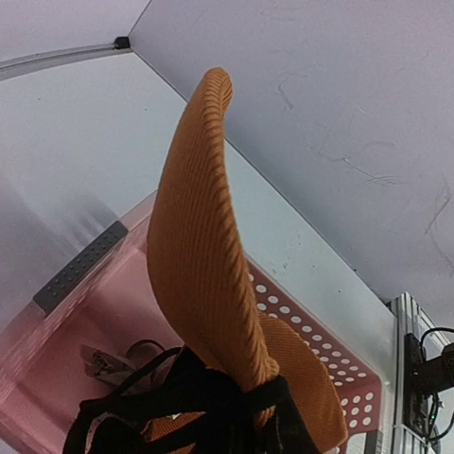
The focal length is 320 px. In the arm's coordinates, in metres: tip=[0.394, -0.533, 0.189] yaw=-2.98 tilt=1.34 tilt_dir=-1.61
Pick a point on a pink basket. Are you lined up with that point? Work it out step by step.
Pink basket: pixel (27, 382)
Where the gripper would land, going straight down: (109, 429)
Error right in the image ≈ -0.066 m
Error up in the image ≈ 0.012 m
Image right, in the arm's axes = (cos(yaw), sin(yaw)) = (cos(-2.98), sin(-2.98)) = (-0.987, -0.161)
Image up, in the arm's axes = (-sin(yaw), cos(yaw)) = (0.161, -0.987)
Move = error right * image right + error up * image up = -0.066 * (-0.987, -0.161) + 0.012 * (0.161, -0.987) = (0.067, -0.001) m
New position = tip + move = (0.394, -0.533) + (0.067, -0.001) = (0.461, -0.534) m
Distance to move = sqrt(0.067^2 + (-0.001)^2) = 0.067 m
Lined up (within 0.02 m)? 0.067 >= 0.02, so no
